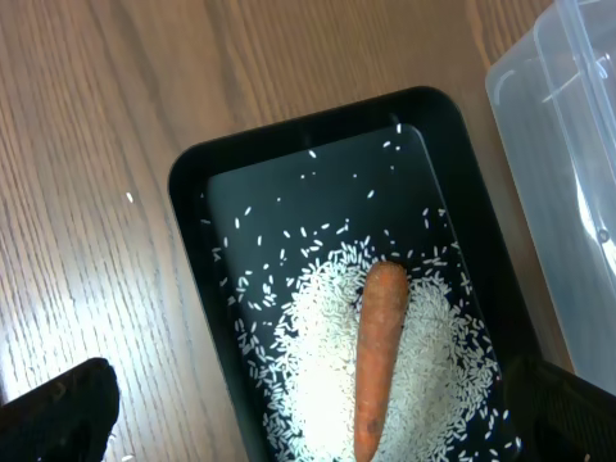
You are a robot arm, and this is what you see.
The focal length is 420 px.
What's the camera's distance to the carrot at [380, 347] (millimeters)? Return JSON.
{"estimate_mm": 258}
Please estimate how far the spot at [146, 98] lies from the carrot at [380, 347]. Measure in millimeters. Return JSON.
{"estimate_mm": 224}
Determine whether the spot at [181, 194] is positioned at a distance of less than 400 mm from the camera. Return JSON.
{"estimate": true}
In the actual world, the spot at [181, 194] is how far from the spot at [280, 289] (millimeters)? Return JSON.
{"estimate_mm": 87}
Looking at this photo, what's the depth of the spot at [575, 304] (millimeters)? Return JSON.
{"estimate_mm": 277}
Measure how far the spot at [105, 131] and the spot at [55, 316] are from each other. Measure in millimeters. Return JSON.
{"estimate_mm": 122}
